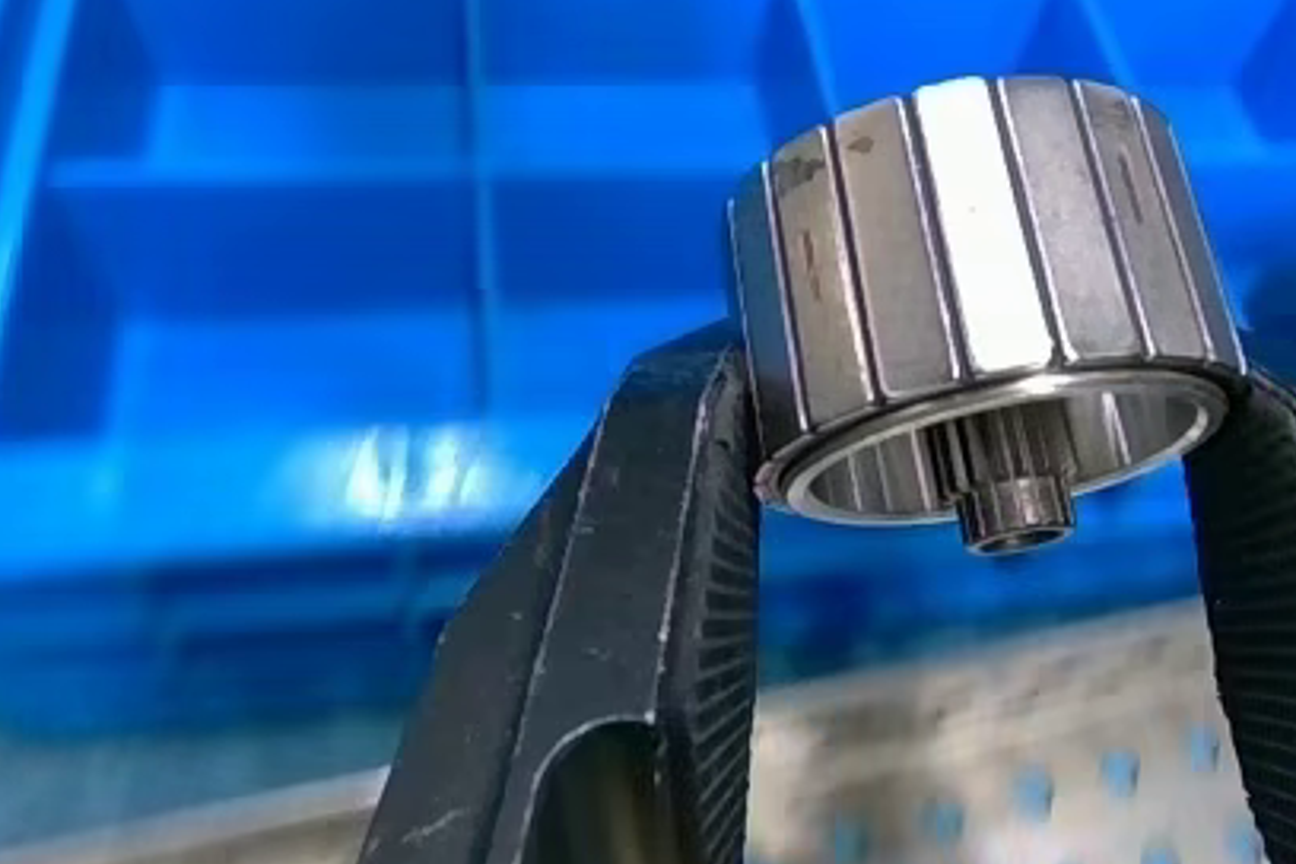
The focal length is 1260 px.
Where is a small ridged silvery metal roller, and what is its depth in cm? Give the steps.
Location: (986, 316)
Endpoints: (748, 344), (1221, 286)
Size in the image = sqrt((1221 - 748)^2 + (344 - 286)^2) = 477 px
Real size: about 3.3 cm
Distance = focal length * real size / size in the image = 1260 * 3.3 / 477 = 8.7 cm
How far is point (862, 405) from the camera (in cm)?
8.0
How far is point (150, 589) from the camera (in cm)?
11.3
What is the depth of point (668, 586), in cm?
6.6
